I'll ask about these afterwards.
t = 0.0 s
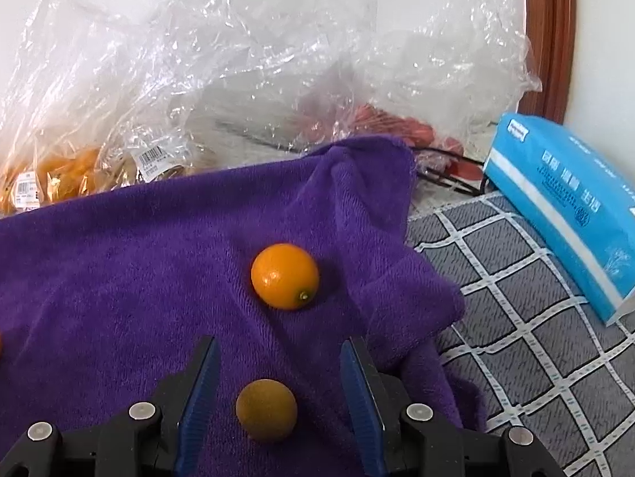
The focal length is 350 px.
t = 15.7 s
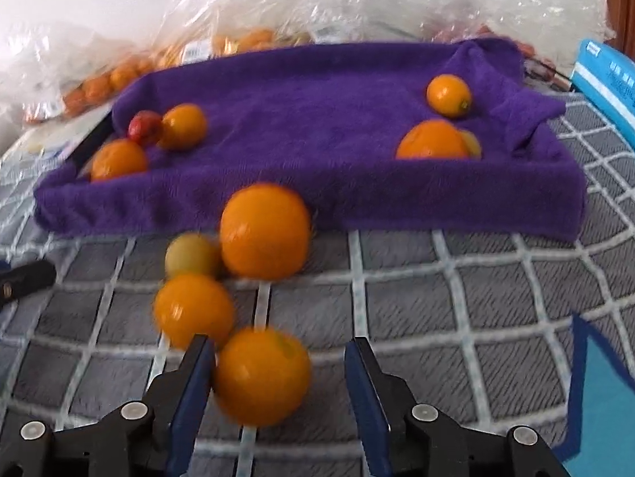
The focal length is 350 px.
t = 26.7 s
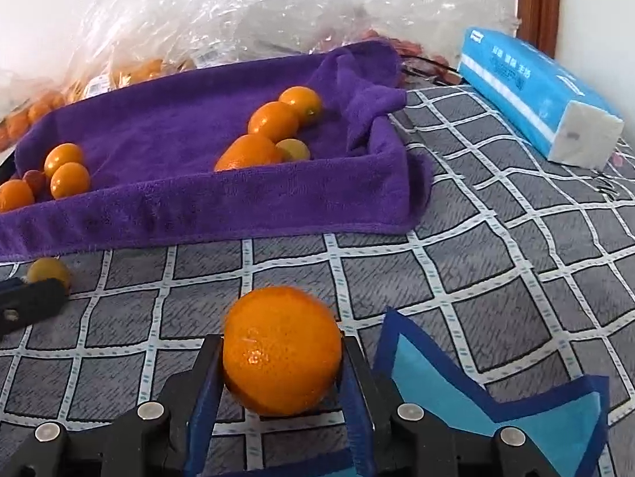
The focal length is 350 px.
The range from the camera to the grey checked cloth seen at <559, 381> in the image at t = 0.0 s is 12 centimeters.
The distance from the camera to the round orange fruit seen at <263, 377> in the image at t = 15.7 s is 10 centimeters.
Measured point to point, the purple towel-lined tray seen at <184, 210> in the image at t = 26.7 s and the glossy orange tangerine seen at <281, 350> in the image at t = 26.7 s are 10 centimeters apart.
